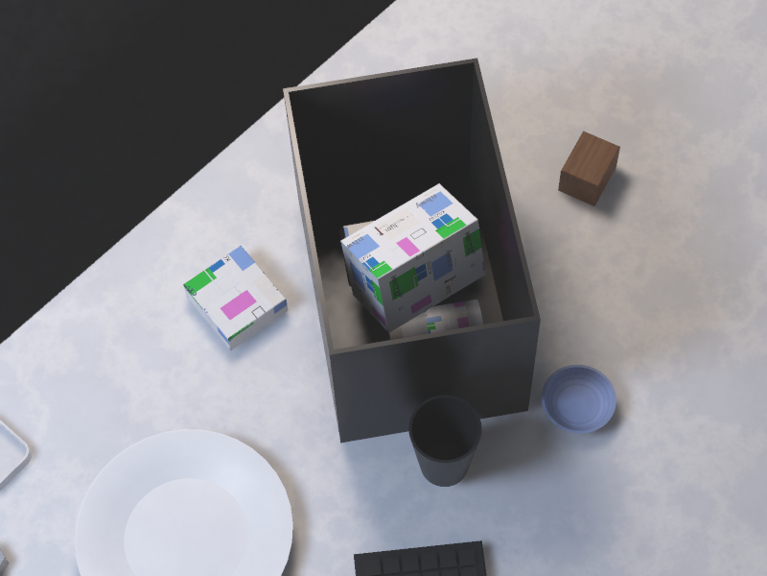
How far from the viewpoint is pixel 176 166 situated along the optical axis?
2.259m

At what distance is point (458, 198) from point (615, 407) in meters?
0.300

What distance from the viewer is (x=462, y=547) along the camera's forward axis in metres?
1.679

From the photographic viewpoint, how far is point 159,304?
71.91 inches

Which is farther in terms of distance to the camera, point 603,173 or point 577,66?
point 577,66

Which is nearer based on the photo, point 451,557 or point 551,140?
point 451,557

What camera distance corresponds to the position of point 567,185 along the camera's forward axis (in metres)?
1.860

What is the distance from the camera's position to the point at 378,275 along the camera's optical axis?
1593mm

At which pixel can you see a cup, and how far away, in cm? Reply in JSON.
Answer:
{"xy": [445, 438], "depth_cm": 173.4}

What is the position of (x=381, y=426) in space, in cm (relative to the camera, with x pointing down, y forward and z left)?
(14.3, 172.8, 0.2)

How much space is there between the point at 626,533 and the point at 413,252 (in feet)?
1.207

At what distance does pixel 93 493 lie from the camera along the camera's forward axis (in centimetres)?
170.7

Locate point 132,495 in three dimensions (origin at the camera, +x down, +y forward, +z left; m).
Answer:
(0.213, 1.720, 0.258)

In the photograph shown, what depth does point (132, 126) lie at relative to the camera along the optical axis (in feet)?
6.907

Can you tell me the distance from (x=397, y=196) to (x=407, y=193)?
0.012m

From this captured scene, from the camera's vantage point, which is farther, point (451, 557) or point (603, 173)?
point (603, 173)

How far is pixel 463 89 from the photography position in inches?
68.40

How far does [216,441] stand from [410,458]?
0.665ft
